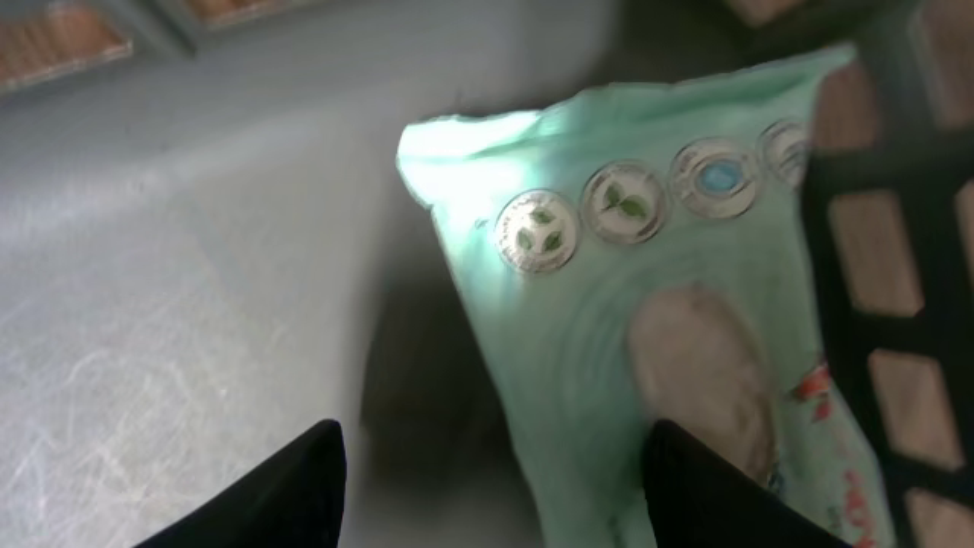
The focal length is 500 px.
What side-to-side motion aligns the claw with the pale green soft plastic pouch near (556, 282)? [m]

right by 0.013

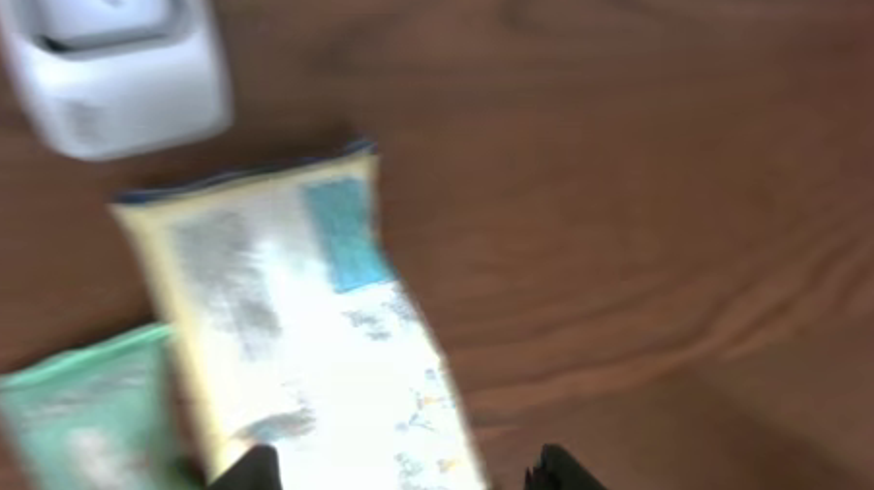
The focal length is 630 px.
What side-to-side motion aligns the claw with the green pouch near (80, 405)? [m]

left by 0.141

